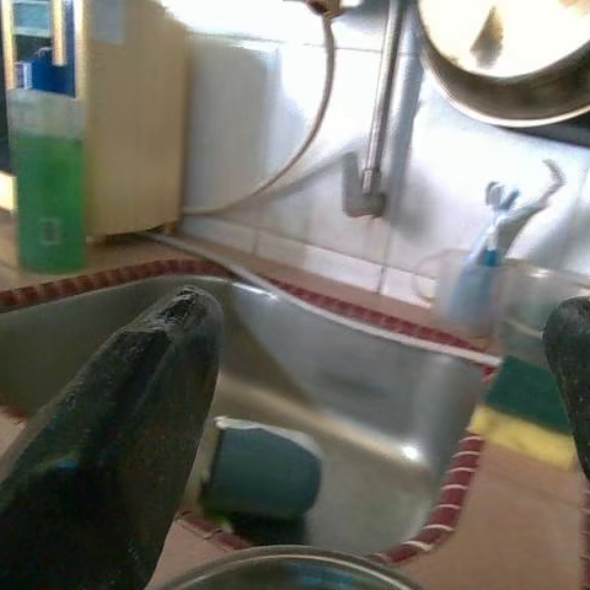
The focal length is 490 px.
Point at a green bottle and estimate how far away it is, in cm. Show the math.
Location: (48, 125)
Opposite edges: (46, 92), (52, 272)
Size in the image = √((52 − 46)² + (272 − 92)²) = 180 px
Actual size ≈ 16.7 cm
Depth = focal length × actual size / size in the image = 490 × 16.7 / 180 = 45.5 cm
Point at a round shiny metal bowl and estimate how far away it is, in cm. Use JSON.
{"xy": [274, 568], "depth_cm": 18.3}
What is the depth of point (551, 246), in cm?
51.1
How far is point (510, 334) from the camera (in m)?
0.428
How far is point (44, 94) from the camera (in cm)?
44.5
